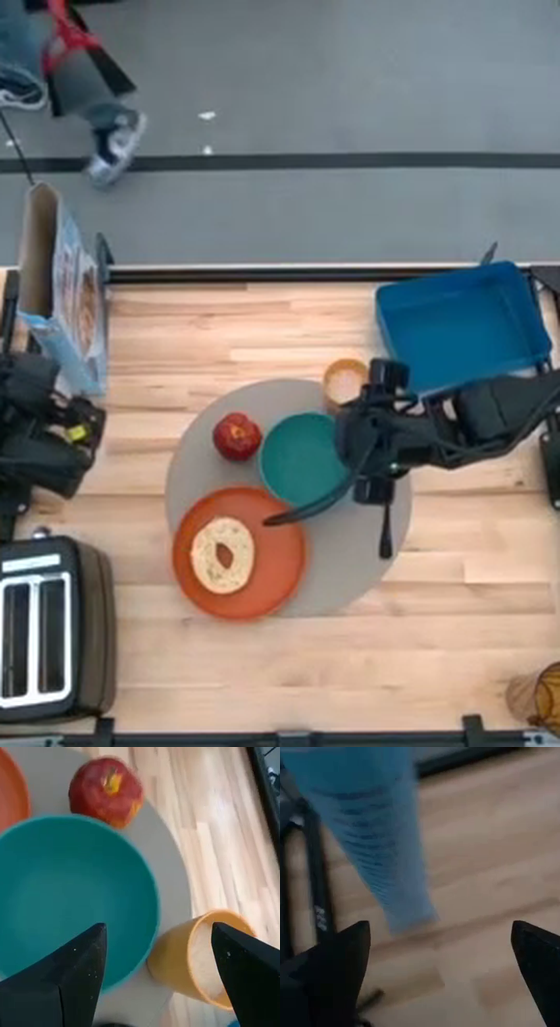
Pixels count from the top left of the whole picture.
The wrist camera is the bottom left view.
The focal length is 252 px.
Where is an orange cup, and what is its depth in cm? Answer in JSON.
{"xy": [198, 956], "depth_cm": 21.8}
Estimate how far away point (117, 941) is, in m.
0.24
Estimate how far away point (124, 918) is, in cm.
24.2
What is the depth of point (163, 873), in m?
0.32
